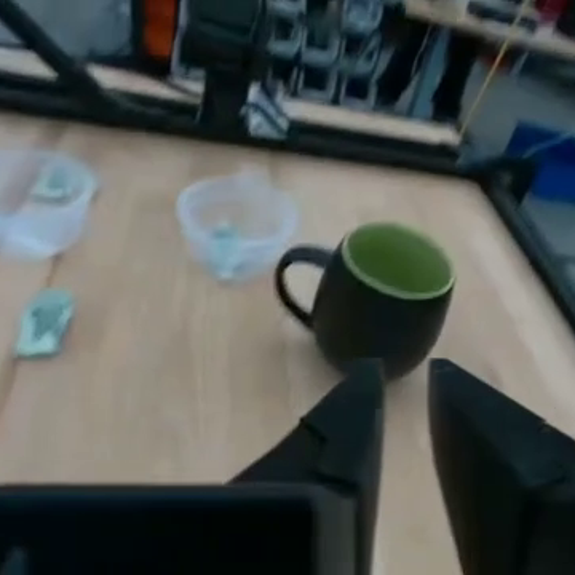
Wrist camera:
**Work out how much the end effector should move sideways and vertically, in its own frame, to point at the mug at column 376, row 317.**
right 5 millimetres, down 84 millimetres

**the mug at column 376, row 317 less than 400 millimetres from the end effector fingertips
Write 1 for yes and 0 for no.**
1

